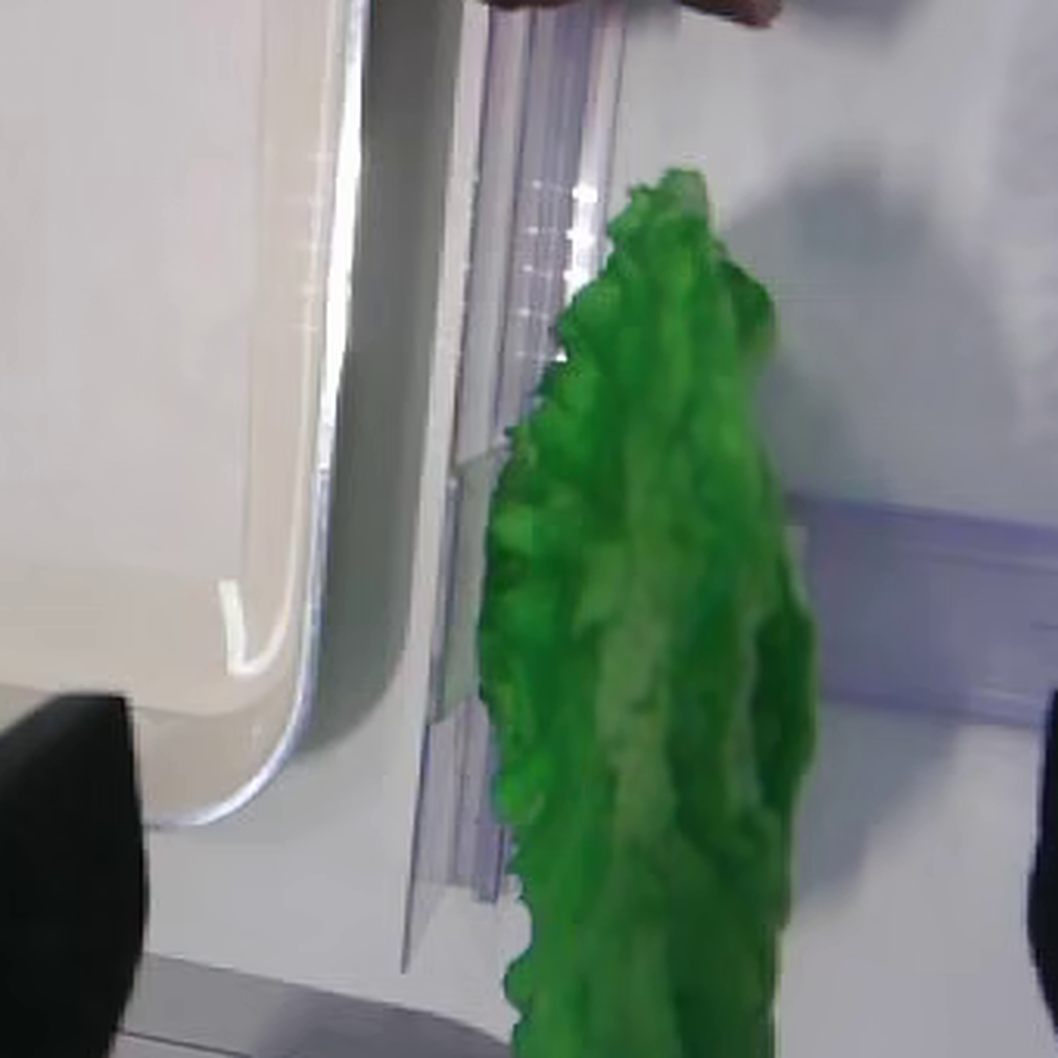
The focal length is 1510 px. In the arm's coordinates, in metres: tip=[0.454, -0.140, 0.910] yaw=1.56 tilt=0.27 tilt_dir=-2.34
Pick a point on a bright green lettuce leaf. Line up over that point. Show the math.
Bright green lettuce leaf: pixel (648, 642)
Where the gripper would land: (647, 668)
Error right in the image: about 0.000 m
Error up in the image: about 0.002 m
Image right, in the arm's axes = (cos(yaw), sin(yaw)) = (cos(1.56), sin(1.56)) = (0.011, 1.000)
Image up, in the arm's axes = (-sin(yaw), cos(yaw)) = (-1.000, 0.011)
Move = error right * image right + error up * image up = 0.000 * (0.011, 1.000) + 0.002 * (-1.000, 0.011) = (-0.002, 0.000) m
New position = tip + move = (0.454, -0.140) + (-0.002, 0.000) = (0.452, -0.140) m
Distance to move = sqrt((-0.002)^2 + 0.000^2) = 0.002 m
Lined up before the move (within 0.02 m)? 0.002 < 0.02, so yes
